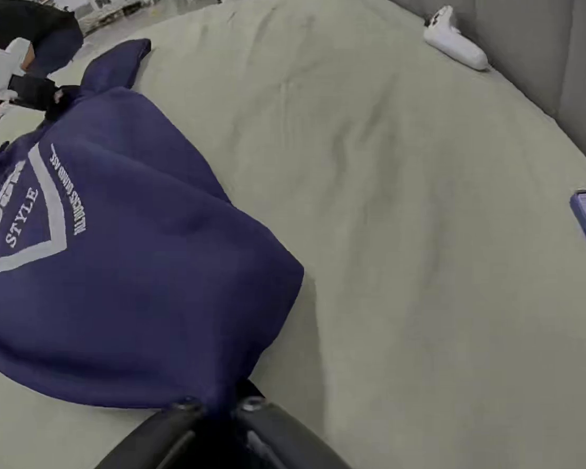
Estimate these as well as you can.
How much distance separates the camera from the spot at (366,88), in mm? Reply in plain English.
The estimated depth of the spot at (366,88) from the camera is 279 millimeters.
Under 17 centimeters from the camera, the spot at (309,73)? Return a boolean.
False
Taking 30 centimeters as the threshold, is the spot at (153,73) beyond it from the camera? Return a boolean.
True
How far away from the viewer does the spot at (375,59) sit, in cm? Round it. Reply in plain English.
The estimated depth of the spot at (375,59) from the camera is 32 centimeters.
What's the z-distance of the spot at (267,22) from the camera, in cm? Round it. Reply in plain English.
The estimated depth of the spot at (267,22) from the camera is 47 centimeters.
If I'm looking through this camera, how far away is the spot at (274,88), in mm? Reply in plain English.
The range from the camera to the spot at (274,88) is 299 millimeters.
